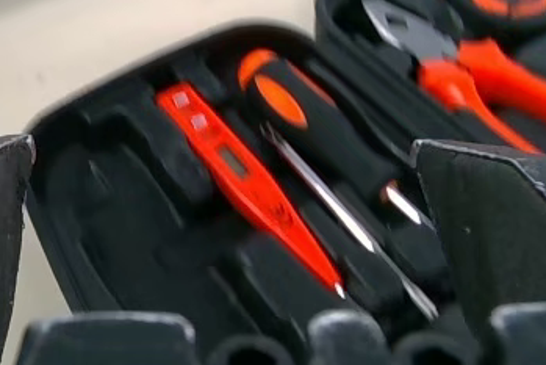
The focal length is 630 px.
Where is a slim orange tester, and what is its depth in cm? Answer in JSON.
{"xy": [244, 180], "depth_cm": 23.2}
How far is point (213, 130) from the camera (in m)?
0.248
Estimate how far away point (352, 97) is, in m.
0.257
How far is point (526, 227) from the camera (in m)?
0.072
